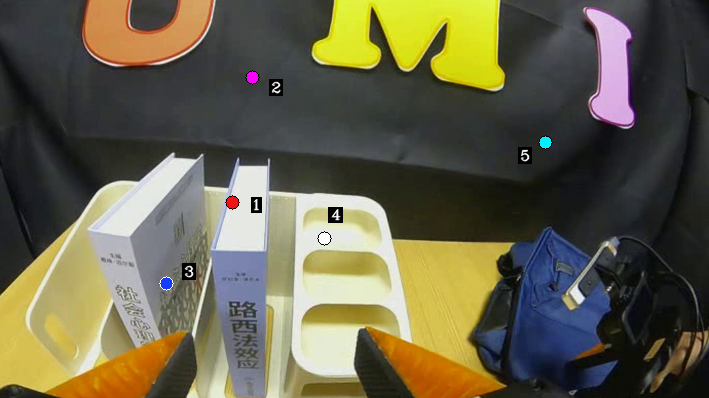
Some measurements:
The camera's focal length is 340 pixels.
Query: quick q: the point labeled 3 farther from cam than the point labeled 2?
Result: No.
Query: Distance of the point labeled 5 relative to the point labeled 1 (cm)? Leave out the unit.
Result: 58.8
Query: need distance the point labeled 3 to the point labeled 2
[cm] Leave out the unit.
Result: 36.8
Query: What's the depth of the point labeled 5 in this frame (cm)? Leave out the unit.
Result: 54.7
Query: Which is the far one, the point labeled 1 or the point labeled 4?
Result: point labeled 4
